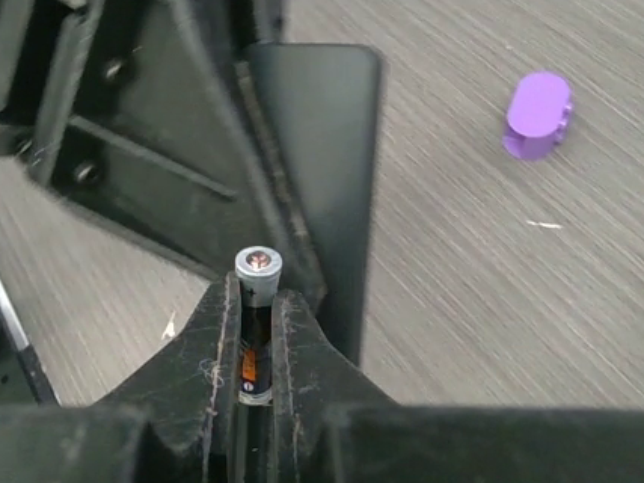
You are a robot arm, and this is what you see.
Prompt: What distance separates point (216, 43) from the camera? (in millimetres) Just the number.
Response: 156

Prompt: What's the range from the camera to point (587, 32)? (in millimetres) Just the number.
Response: 576

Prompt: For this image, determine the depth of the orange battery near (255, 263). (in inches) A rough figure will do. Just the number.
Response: 5

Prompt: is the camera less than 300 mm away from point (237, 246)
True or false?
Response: true

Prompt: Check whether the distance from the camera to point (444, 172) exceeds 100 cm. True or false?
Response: false

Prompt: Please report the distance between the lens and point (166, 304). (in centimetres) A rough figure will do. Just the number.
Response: 51

